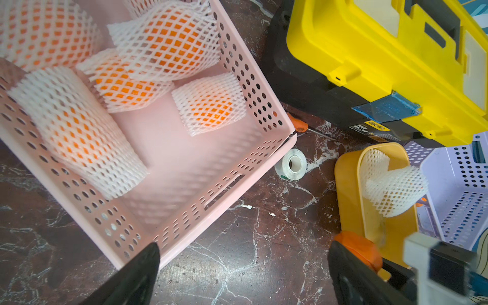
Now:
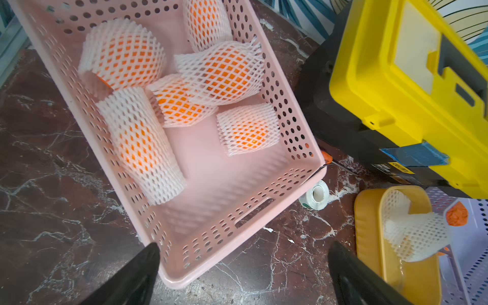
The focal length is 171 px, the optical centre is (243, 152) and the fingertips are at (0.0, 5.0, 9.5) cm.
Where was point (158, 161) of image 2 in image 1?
[103, 151]
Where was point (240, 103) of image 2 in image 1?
[198, 76]
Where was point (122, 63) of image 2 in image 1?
[31, 38]
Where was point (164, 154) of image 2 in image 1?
[111, 143]
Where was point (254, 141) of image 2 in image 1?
[217, 116]
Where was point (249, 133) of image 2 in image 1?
[209, 108]
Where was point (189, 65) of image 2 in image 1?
[124, 35]
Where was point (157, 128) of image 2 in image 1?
[97, 114]
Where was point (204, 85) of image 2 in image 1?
[145, 57]
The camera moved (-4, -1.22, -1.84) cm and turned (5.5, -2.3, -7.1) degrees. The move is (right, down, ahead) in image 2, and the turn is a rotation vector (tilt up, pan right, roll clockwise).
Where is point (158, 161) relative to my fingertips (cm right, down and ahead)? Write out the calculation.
Same point in image 1: (103, 151)
Lens distortion: small
With the camera's turn undone = (103, 151) rotated by (-5.5, 2.3, 7.1) degrees = (114, 151)
Shift in x = 114 - 158 = -44 px
Pixels from centre = 114 - 243 = -129 px
Depth = (focal length × move right - pixels from centre × move ahead) / shift = (171 × (-4) - (-129) × (-1.84)) / (-44) = (-684 - 237.36) / (-44) = -921.36 / (-44) = 20.9 cm
Right of the camera = (x - centre x) × depth / focal length = (158 - 243) × 20.9 / 171 = -10.4 cm
Down from the camera = (y - centre y) × depth / focal length = (161 - 152) × 20.9 / 171 = 1.1 cm
From the fingertips = (right, down, depth) - fingertips = (-10.4, 1.1, 20.9) - (0.0, 5.0, 9.5) = (-10.4, -3.9, 11.4) cm
Between the fingers? no
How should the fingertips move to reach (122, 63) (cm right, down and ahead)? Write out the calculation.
Same point in image 1: (31, 38)
Lens distortion: small
With the camera's turn undone = (31, 38) rotated by (-5.5, 2.3, 7.1) degrees = (72, 43)
Shift in x = 72 - 122 = -50 px
Pixels from centre = 72 - 243 = -171 px
Depth = (focal length × move right - pixels from centre × move ahead) / shift = (171 × (-4) - (-171) × (-1.84)) / (-50) = (-684 - 314.64) / (-50) = -998.64 / (-50) = 20.0 cm
Right of the camera ≈ -14.2 cm
Down from the camera ≈ -9.8 cm
From the fingertips = (right, down, depth) - fingertips = (-14.2, -9.8, 20.0) - (0.0, 5.0, 9.5) = (-14.2, -14.8, 10.5) cm
Between the fingers? no
